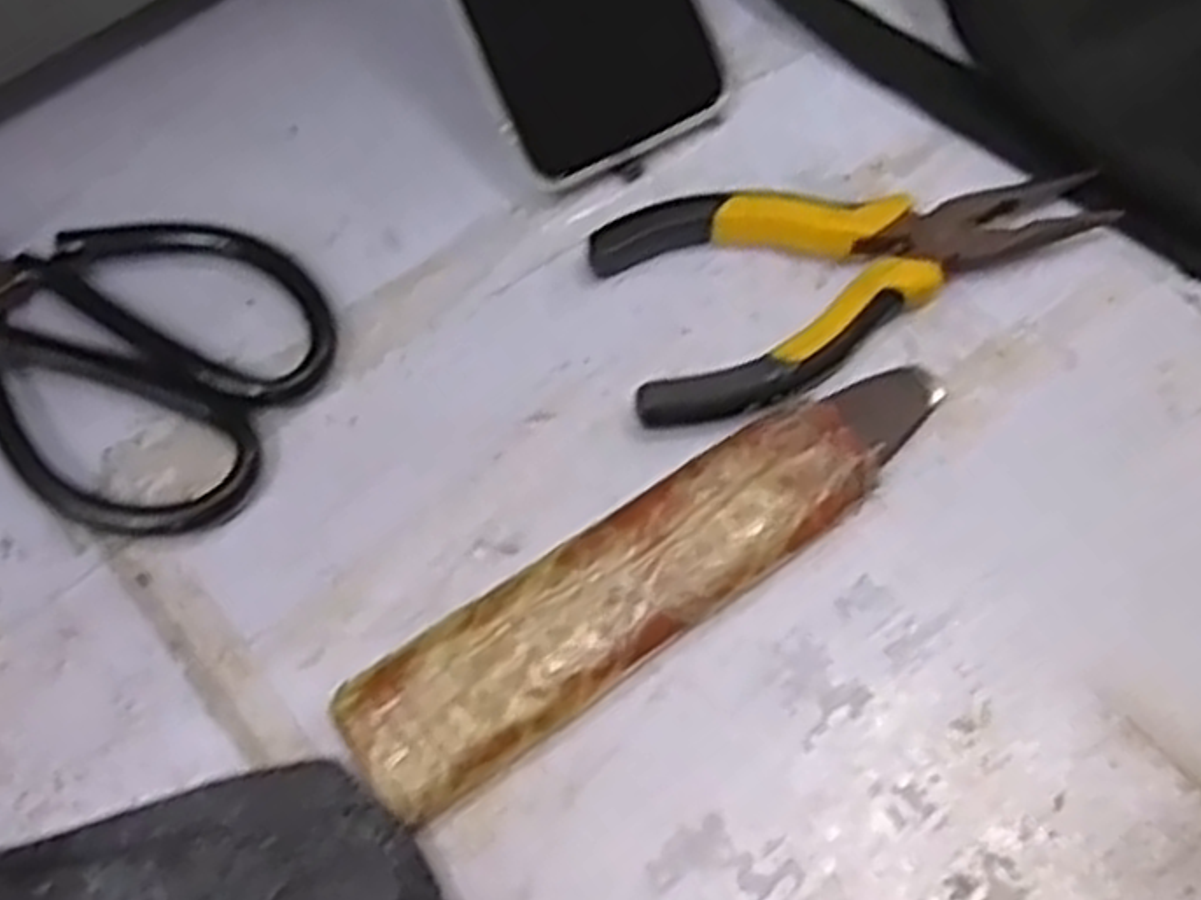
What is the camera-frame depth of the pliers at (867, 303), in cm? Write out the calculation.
Opposite edges: (588, 264), (1116, 215)
Real span across the line of sight ≈ 15.9 cm
Apparent span = √((1116 - 588)² + (264 - 215)²) = 530 px
Focal length ≈ 1260 px
Distance = focal length · real span / apparent span = 1260 · 15.9 / 530 = 37.8 cm
